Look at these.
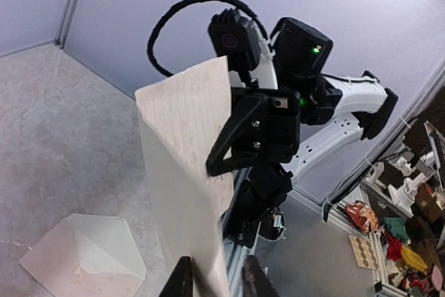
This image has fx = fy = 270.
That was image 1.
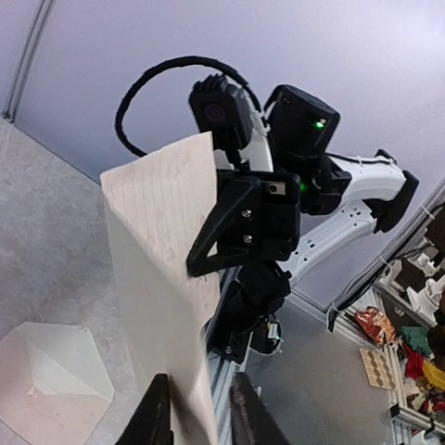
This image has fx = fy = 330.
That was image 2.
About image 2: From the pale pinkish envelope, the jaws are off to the right as seen in the photo.
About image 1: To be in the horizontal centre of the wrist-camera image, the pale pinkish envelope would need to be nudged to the right.
